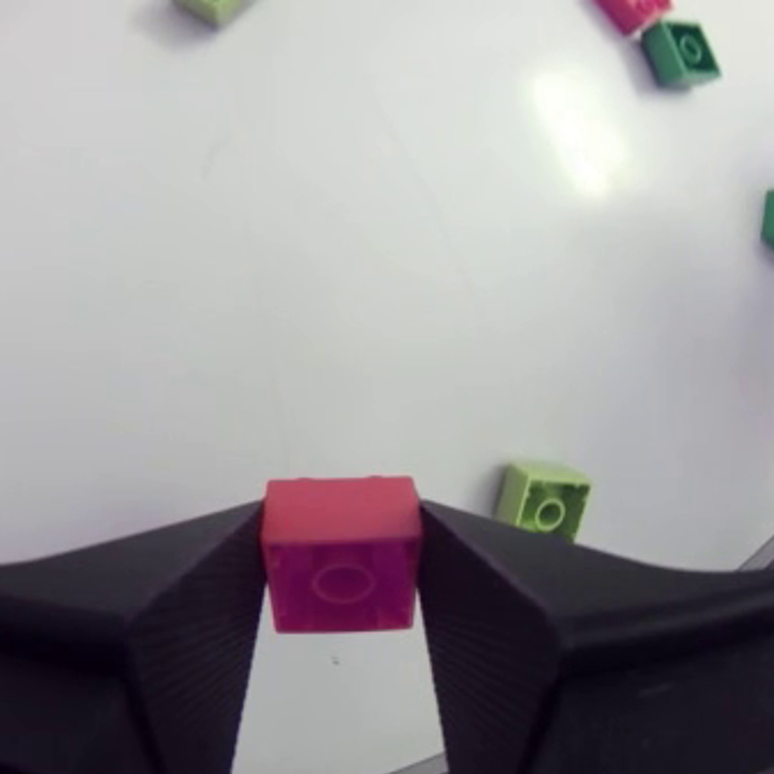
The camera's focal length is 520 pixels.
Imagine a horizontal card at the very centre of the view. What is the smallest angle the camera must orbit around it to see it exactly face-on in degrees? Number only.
13

